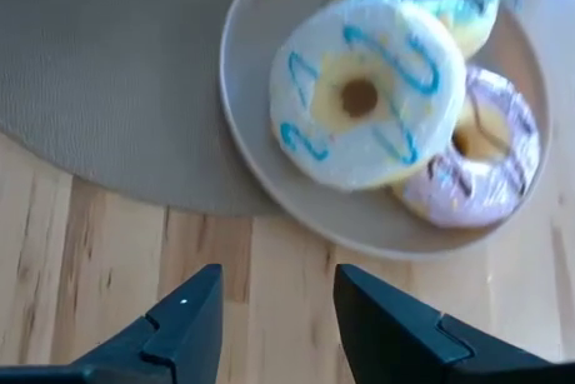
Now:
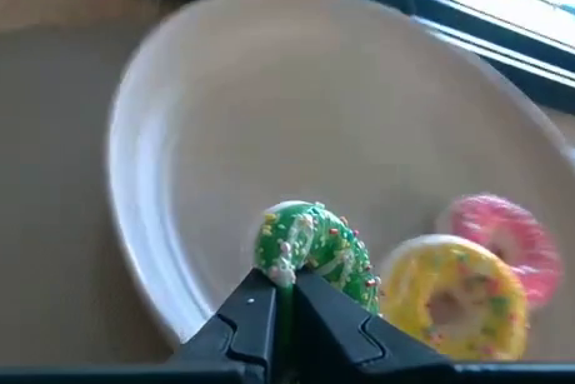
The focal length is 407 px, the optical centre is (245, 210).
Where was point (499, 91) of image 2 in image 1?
out of view
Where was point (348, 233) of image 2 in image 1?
out of view
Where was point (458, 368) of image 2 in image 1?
on the gripper
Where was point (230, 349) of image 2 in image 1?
on the gripper
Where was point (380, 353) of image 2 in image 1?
on the gripper
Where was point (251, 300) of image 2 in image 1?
on the gripper
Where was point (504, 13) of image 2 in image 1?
out of view
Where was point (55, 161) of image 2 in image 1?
out of view
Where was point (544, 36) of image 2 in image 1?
out of view
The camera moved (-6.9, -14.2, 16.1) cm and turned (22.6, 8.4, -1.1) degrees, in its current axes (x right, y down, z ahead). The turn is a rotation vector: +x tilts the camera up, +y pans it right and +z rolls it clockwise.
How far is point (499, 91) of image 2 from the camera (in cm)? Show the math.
Same point in image 1: out of view, so can't triangulate
Depth: about 20.9 cm
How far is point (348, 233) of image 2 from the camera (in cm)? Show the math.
Same point in image 1: out of view, so can't triangulate
Depth: about 11.4 cm
